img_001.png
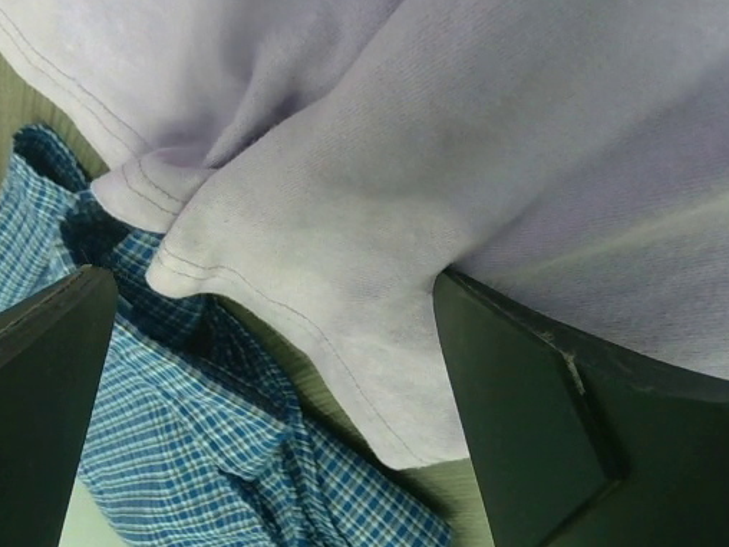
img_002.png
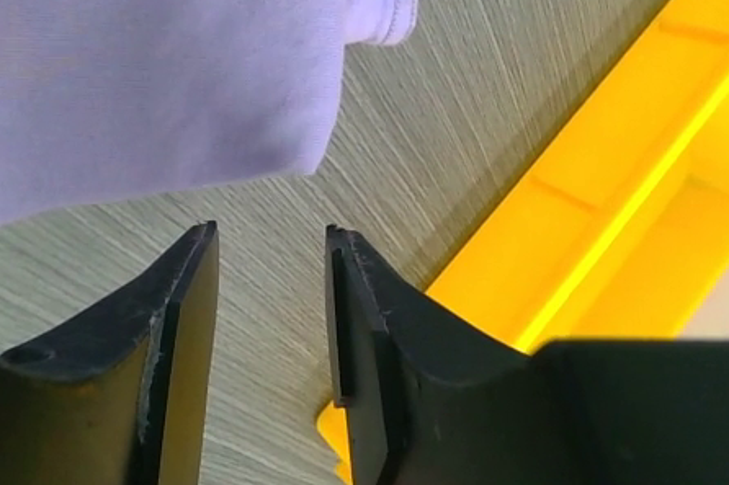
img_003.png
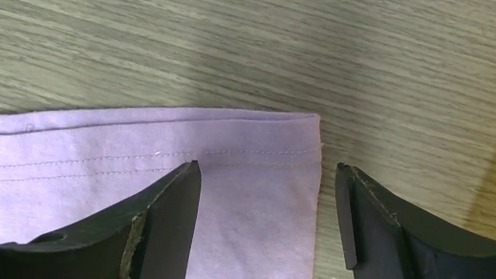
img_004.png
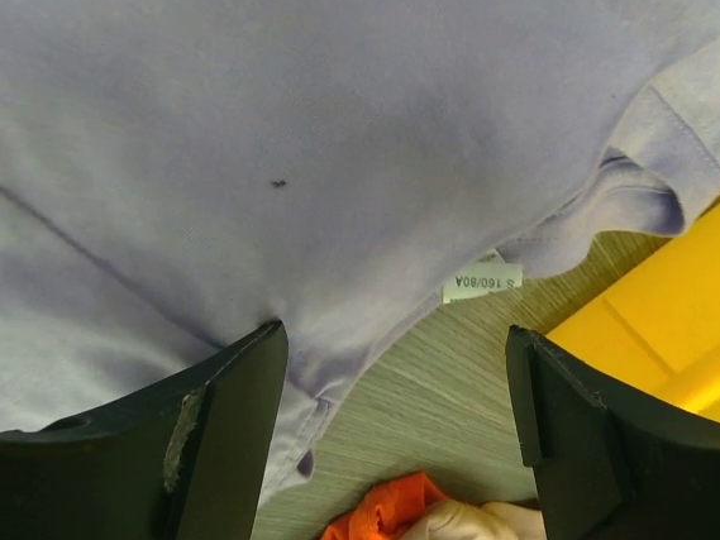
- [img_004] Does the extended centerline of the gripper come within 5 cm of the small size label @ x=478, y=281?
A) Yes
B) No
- A
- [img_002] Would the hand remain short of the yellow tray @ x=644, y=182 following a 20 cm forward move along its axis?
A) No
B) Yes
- A
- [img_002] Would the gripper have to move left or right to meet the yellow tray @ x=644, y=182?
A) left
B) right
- B
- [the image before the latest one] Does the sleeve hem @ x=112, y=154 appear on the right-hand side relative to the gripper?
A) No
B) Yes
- A
